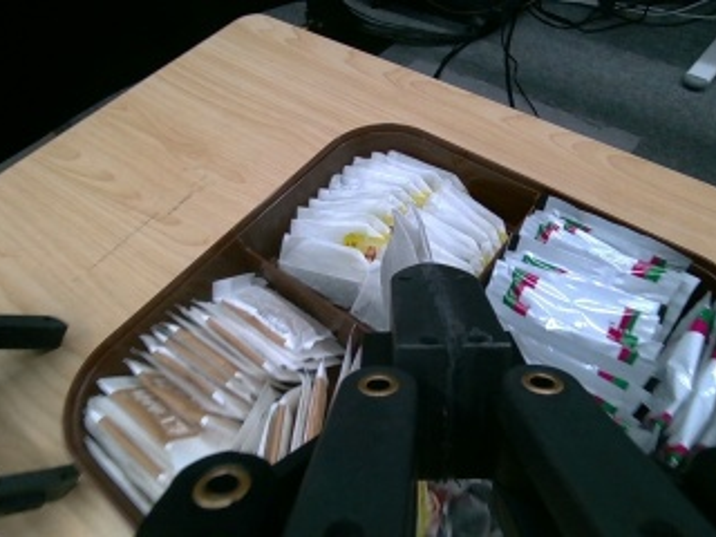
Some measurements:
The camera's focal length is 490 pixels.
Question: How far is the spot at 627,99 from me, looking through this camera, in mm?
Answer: Roughly 1383 millimeters.

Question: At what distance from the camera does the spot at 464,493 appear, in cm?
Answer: The camera is 20 centimeters from the spot at 464,493.

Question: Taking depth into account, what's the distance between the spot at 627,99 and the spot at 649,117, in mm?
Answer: 92 millimeters or so.

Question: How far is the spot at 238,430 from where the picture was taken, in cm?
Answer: Close to 22 centimeters.

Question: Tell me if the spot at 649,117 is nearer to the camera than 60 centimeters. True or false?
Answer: False.

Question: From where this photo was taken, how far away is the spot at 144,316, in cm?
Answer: Roughly 25 centimeters.

